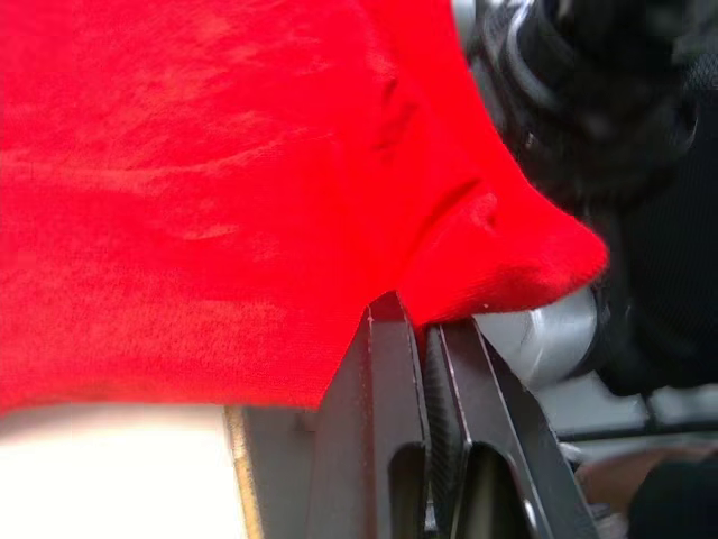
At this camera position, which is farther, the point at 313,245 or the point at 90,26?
the point at 90,26

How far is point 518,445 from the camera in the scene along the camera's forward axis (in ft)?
0.191

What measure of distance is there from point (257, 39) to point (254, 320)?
104mm

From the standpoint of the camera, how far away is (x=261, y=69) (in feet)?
0.486

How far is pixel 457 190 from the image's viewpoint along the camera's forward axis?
9.0 centimetres

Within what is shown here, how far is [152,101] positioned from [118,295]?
0.074 meters

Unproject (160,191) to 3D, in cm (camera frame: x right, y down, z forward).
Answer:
(-5.7, -2.2, 12.8)

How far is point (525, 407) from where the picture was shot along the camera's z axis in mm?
63

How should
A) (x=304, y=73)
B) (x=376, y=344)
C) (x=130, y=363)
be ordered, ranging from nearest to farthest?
(x=376, y=344)
(x=130, y=363)
(x=304, y=73)

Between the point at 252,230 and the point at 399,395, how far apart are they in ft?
0.234

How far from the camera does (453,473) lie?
60 millimetres

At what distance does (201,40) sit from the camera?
6.14 inches

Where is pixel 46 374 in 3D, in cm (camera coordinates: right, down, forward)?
(-7.4, 2.5, 10.4)

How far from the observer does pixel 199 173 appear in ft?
0.424

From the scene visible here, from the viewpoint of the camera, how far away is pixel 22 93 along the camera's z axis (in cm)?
15.1

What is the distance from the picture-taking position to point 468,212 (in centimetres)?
8.2

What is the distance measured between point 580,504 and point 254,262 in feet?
0.283

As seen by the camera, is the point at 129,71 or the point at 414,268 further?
the point at 129,71

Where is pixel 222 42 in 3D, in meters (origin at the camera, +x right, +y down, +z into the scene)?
(-0.048, -0.080, 0.155)

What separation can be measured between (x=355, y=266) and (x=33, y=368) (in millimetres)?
81

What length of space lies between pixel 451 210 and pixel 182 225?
0.075 m

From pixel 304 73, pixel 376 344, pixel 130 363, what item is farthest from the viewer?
pixel 304 73

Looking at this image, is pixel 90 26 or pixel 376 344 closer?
pixel 376 344
